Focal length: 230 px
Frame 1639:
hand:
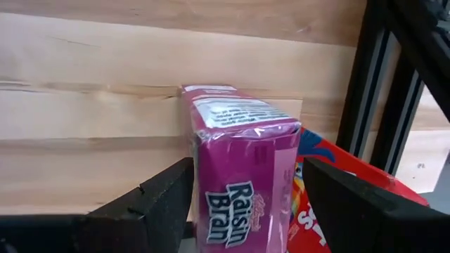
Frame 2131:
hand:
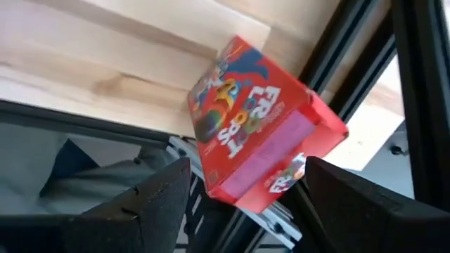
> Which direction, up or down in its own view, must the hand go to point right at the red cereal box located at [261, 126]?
up
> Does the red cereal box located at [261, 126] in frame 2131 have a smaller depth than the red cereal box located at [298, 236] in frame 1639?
yes
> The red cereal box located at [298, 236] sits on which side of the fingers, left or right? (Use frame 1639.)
right
